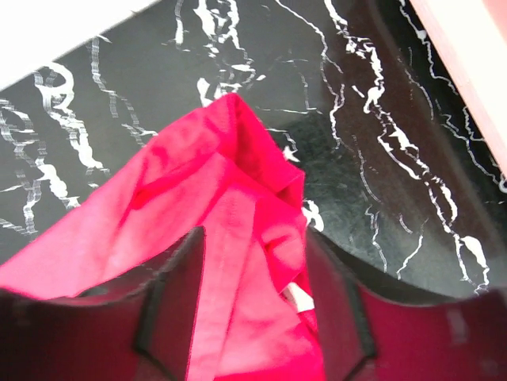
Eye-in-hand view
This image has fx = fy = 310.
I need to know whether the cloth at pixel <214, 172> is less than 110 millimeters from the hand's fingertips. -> Yes.
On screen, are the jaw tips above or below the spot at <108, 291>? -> Above.
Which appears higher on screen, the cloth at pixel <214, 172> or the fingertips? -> The cloth at pixel <214, 172>.
